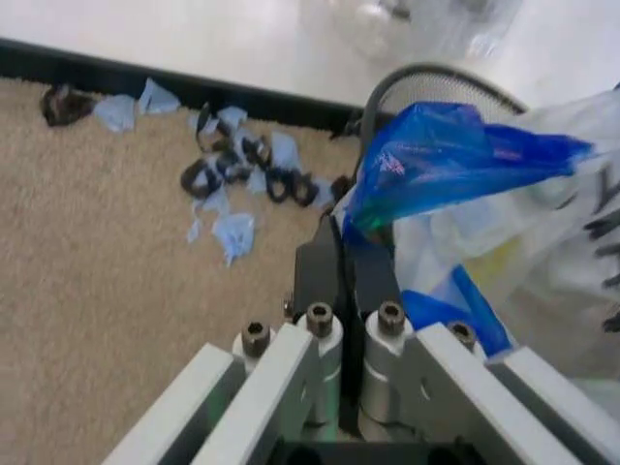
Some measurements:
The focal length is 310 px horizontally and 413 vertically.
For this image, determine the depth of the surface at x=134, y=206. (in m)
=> The depth is 0.447 m.
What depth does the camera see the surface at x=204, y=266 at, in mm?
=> It's 440 mm away.
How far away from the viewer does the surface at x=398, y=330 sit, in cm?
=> About 8.4 cm.
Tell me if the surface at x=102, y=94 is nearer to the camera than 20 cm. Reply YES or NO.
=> NO
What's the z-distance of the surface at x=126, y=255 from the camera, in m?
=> That's 0.418 m.
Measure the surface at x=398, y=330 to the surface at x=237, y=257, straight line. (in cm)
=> My estimate is 39.4 cm.
